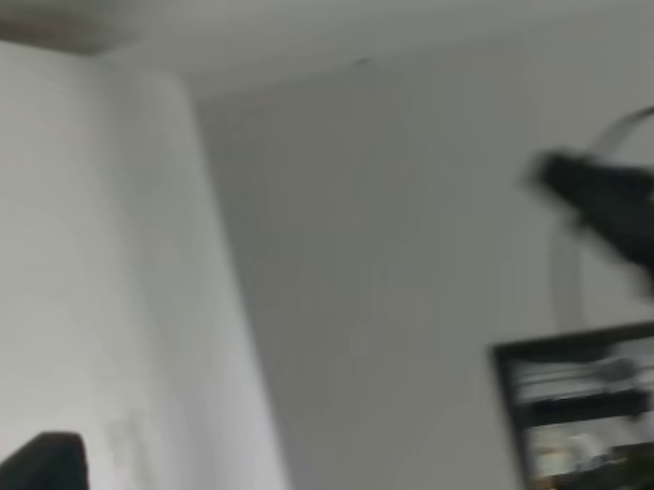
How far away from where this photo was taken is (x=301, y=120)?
136.9 cm

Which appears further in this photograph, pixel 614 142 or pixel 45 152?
pixel 614 142

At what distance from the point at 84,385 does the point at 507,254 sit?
0.794 metres

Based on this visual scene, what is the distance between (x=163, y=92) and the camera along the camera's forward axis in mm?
836

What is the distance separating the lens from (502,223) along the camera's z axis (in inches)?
50.66

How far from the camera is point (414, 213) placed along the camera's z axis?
1323mm

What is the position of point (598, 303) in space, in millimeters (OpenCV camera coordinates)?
(380, 81, 1253)

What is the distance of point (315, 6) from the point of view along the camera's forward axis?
0.906 metres

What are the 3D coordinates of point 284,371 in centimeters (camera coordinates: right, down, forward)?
(-6.5, 19.3, 137.7)

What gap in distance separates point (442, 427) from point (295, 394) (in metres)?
0.227

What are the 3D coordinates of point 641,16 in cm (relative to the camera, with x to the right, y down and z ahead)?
(43.3, -31.4, 123.2)

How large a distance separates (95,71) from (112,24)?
9.8cm

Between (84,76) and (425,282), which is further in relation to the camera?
(425,282)

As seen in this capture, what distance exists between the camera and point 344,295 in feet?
4.437

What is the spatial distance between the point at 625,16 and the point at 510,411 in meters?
0.574

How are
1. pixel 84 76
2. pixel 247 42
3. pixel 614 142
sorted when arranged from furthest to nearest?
1. pixel 614 142
2. pixel 247 42
3. pixel 84 76

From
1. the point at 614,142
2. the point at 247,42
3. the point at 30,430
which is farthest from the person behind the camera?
the point at 614,142

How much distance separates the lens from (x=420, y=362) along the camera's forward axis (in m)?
1.320

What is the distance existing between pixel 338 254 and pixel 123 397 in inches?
28.28

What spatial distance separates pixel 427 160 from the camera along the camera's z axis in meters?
1.317

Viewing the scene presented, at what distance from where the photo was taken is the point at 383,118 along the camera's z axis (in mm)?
1335

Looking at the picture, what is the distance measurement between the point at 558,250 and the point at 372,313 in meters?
0.286

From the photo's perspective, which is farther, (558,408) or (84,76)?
(558,408)
